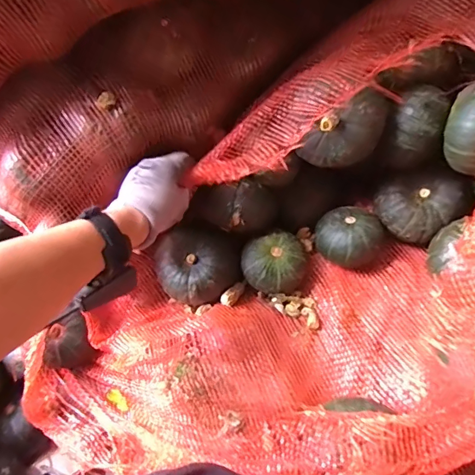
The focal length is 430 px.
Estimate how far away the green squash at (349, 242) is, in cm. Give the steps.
Edges: (314, 236), (386, 236)
Real size ≈ 9.2 cm
Apparent size = 386 - 314 = 72 px
Depth = focal length * real size / apparent size = 430 * 9.2 / 72 = 54.9 cm
